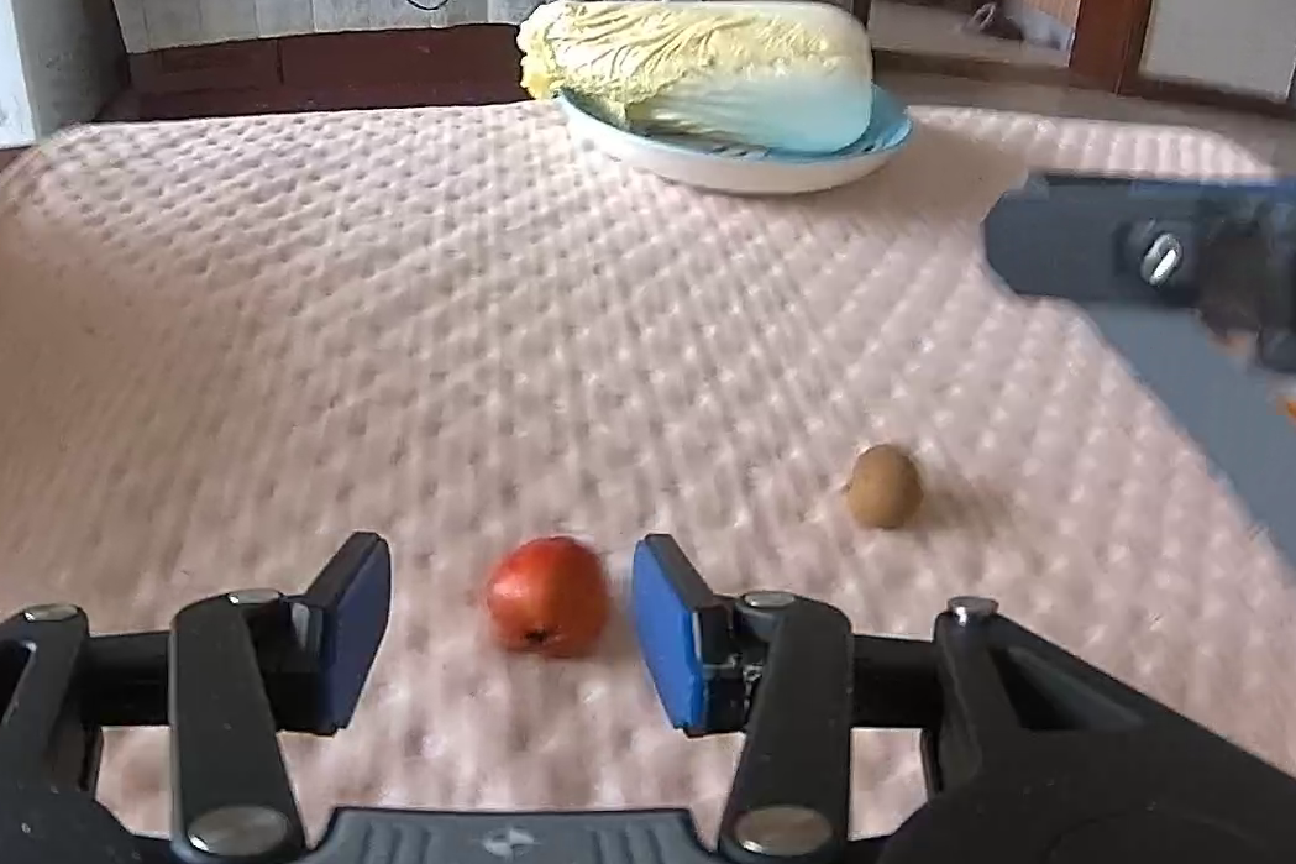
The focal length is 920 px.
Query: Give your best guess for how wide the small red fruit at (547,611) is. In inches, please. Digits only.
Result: 1.3
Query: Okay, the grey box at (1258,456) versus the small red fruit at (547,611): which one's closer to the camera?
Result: small red fruit
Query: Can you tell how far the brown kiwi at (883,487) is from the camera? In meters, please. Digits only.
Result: 0.260
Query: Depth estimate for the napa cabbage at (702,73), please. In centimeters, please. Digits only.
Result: 47.2
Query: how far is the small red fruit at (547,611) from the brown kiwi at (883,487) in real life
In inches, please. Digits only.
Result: 4.5
